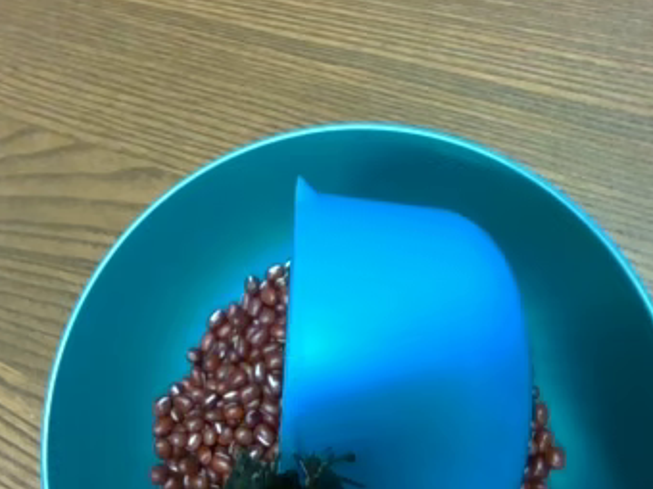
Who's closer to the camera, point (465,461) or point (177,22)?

point (465,461)

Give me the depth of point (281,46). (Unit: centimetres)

32.8

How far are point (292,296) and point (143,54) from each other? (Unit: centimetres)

27.6

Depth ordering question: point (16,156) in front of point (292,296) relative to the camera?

No.

